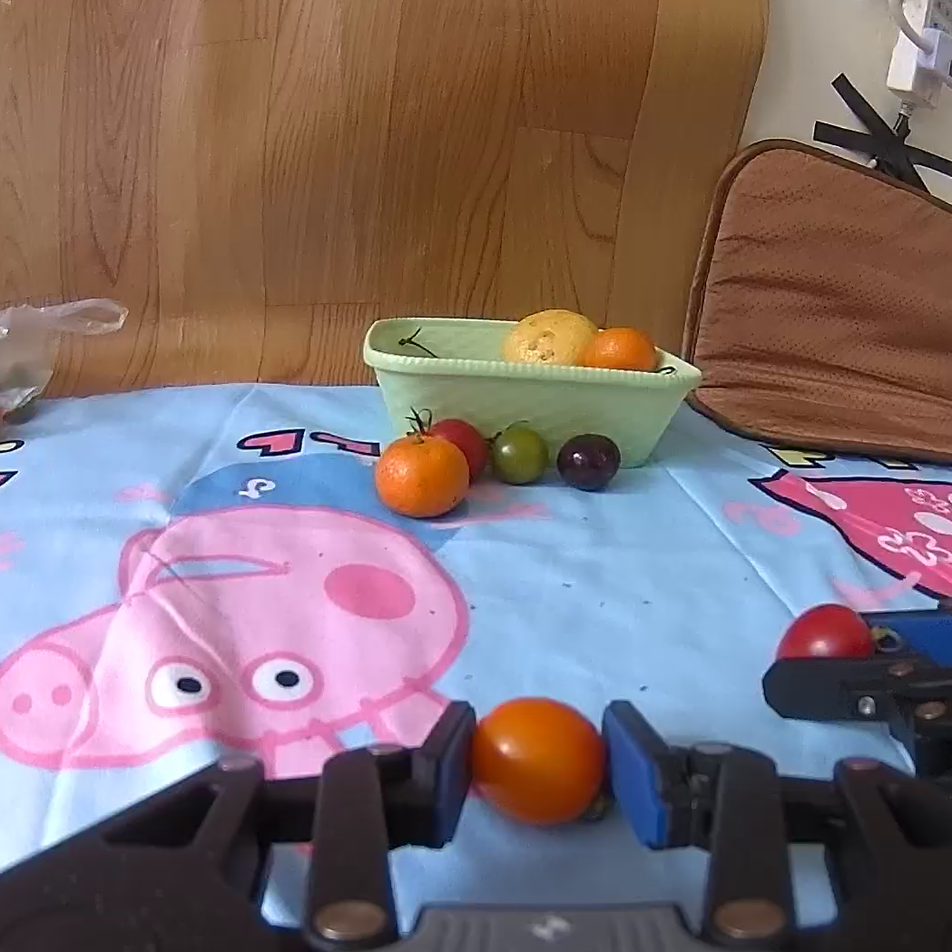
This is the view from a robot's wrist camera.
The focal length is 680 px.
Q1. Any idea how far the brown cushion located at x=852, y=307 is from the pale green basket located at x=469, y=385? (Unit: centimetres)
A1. Around 40cm, point to point.

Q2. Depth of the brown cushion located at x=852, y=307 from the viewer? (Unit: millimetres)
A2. That's 521mm.

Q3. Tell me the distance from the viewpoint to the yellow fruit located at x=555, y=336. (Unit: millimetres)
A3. About 401mm from the camera.

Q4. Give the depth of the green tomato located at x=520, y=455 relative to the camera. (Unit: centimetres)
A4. Roughly 31cm.

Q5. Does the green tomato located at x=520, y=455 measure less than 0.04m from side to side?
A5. Yep

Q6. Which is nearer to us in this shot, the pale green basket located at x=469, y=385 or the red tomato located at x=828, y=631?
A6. Looks like the red tomato.

